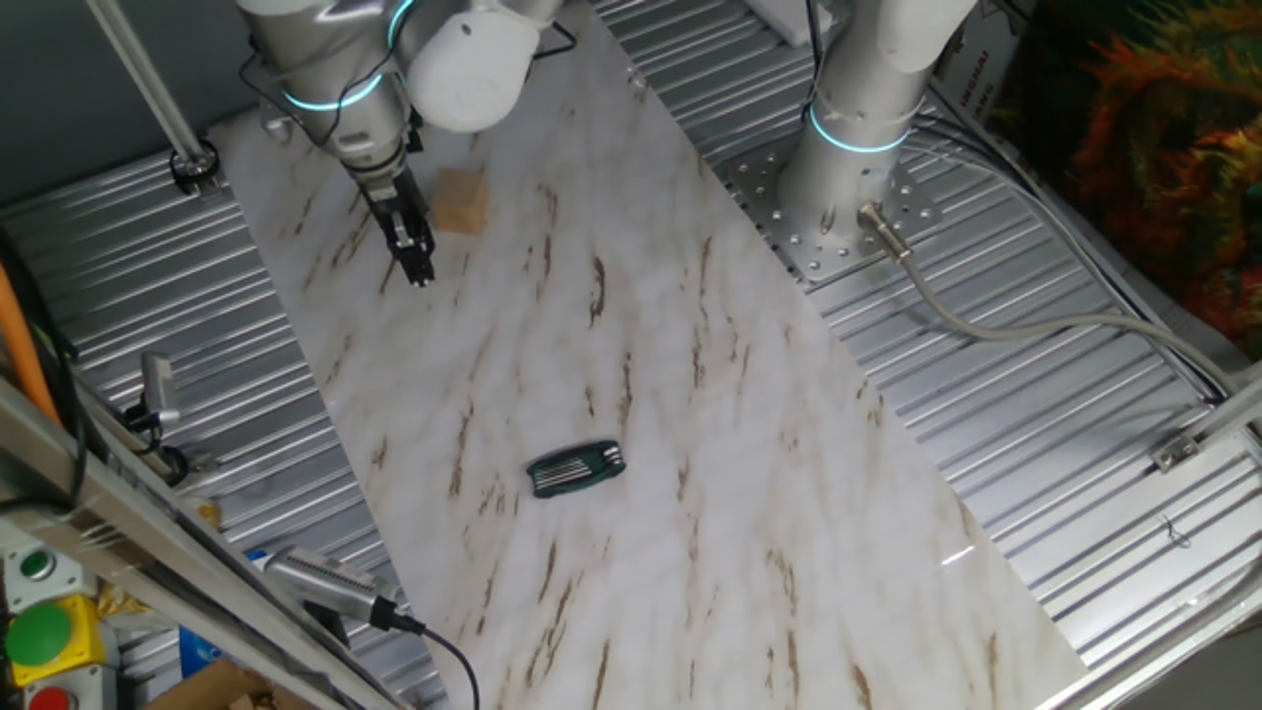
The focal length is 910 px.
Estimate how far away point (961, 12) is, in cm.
93.2
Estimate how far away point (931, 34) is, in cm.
93.9
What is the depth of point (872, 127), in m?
1.054
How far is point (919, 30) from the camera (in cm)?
92.4
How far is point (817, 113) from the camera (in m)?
1.092
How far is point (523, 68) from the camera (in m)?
0.764
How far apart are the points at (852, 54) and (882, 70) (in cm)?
3.7
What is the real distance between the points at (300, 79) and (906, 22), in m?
0.584
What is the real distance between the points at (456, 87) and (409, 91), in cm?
4.2
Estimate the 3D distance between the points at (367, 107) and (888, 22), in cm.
52.1
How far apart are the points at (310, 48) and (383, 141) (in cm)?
13.6
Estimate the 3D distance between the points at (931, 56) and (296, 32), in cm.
64.5
